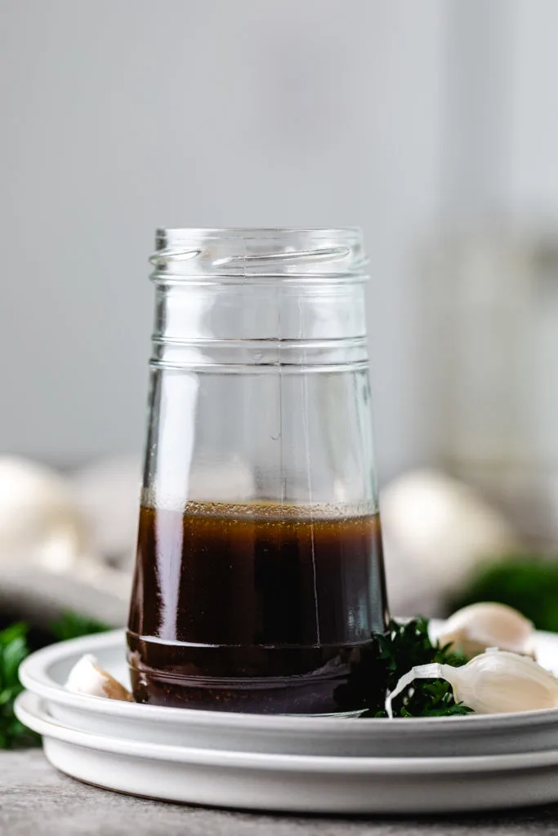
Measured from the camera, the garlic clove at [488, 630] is 22.6 inches away.
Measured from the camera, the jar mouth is 20.0 inches away.
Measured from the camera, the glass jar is 19.8 inches away.
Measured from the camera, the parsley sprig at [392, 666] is 19.9 inches away.
